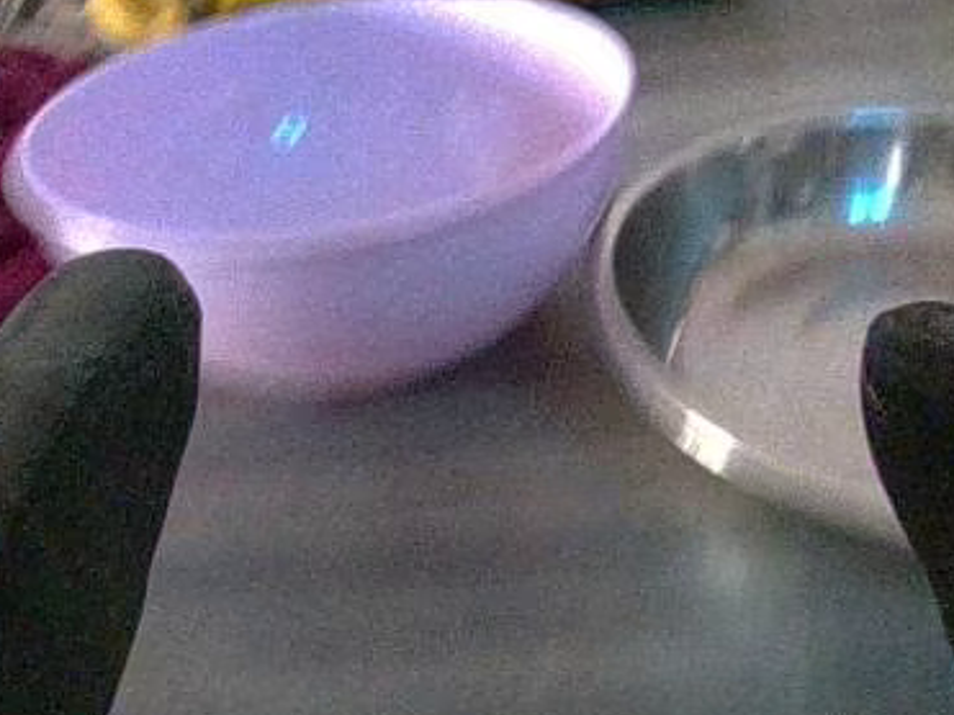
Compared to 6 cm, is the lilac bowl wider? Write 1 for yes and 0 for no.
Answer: 1
